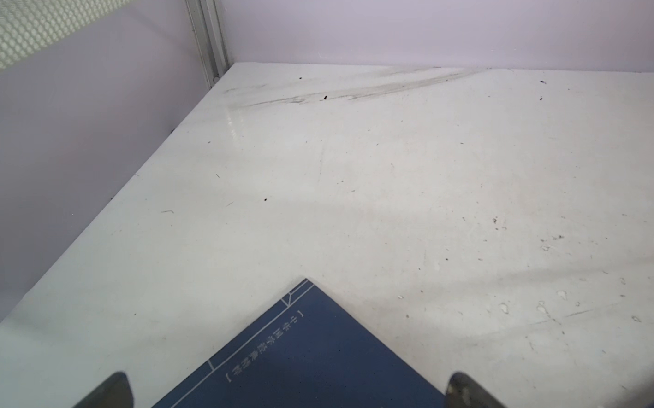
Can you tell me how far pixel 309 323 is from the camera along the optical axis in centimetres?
16.4

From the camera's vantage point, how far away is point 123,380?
8.1 centimetres

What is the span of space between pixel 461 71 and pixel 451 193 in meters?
0.19

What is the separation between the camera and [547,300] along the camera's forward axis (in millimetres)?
184

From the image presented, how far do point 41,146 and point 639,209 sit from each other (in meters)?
0.43

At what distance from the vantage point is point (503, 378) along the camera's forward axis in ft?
0.52

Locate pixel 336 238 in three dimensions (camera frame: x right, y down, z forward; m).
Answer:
(0.005, 0.023, 0.217)

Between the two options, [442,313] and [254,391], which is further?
[442,313]

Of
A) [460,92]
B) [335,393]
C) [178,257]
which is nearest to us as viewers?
[335,393]

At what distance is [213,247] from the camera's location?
215 mm

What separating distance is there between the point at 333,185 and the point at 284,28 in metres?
0.27

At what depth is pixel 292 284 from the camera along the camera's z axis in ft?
0.63

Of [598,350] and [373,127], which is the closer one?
[598,350]

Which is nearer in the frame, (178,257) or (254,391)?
(254,391)

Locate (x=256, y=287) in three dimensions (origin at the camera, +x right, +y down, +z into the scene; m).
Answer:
(-0.046, 0.050, 0.193)

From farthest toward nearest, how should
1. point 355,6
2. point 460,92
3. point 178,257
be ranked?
point 355,6 → point 460,92 → point 178,257

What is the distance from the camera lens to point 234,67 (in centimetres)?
42.7

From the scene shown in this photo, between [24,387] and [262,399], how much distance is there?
141mm

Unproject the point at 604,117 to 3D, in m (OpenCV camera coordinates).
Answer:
(0.234, -0.068, 0.298)

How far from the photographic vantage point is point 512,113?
0.31m

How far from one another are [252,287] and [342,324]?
0.06 metres

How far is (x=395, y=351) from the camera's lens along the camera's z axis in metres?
0.17

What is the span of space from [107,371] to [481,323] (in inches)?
8.16
